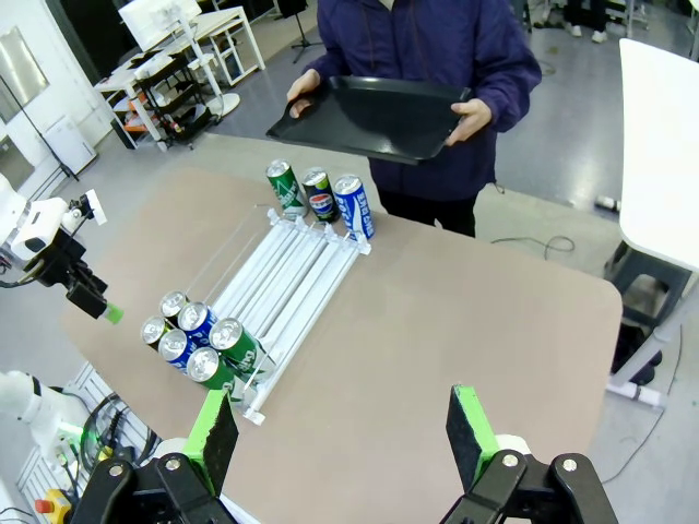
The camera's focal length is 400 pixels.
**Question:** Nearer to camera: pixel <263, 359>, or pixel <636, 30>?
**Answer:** pixel <263, 359>

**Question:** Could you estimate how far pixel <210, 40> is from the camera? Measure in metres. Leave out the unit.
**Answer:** 2.93

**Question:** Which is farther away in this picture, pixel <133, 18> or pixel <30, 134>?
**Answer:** pixel <30, 134>

